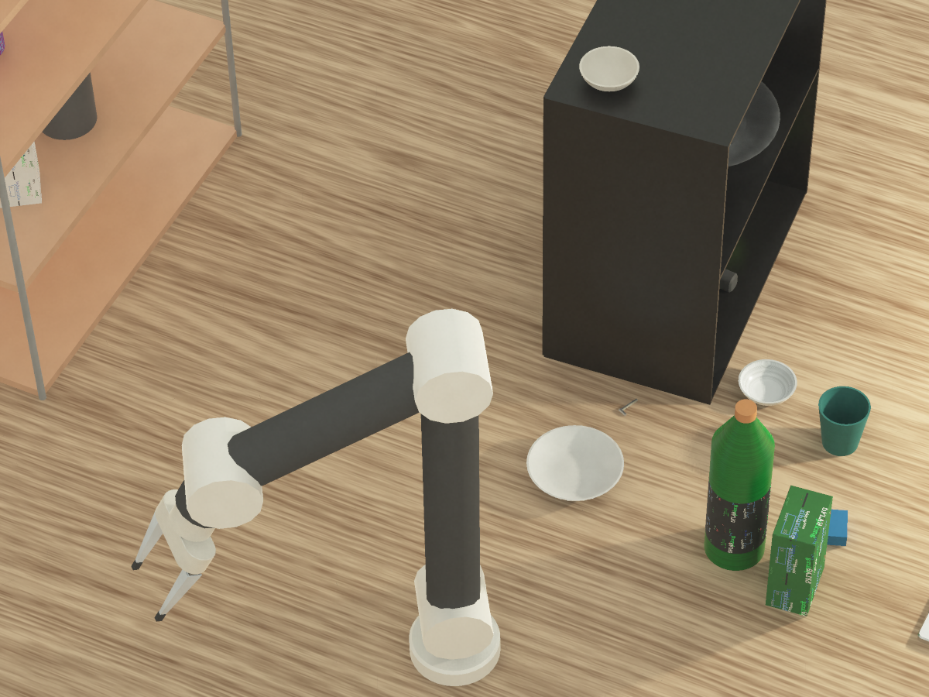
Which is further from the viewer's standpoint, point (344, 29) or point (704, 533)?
point (344, 29)

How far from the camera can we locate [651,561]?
13.845ft

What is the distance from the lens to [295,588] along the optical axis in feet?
13.77

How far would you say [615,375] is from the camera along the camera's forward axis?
4452 millimetres

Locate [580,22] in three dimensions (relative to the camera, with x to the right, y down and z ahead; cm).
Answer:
(19.8, -55.7, 498.9)

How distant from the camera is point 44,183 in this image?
440.4cm

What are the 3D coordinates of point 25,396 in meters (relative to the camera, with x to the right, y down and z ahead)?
(-0.669, 0.074, 4.449)

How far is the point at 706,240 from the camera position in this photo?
4.16 metres

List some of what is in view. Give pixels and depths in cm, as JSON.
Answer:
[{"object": "block", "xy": [838, 528], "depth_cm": 422.7}]

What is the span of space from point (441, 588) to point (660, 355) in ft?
2.02

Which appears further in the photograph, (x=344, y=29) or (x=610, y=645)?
(x=344, y=29)

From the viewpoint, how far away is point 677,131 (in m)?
4.03

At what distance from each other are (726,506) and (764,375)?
39.6 cm

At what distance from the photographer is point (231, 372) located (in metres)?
4.47

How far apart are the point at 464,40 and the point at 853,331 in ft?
2.96

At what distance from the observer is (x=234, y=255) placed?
15.217 feet

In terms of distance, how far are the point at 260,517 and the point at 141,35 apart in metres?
0.84

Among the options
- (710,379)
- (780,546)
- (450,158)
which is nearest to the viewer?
(780,546)
